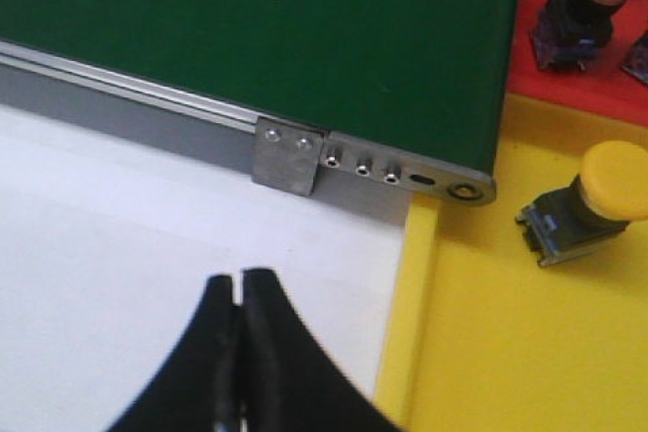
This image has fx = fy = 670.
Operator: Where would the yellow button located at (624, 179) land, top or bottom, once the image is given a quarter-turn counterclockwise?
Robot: top
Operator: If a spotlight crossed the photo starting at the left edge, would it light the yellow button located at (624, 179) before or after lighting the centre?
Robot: after
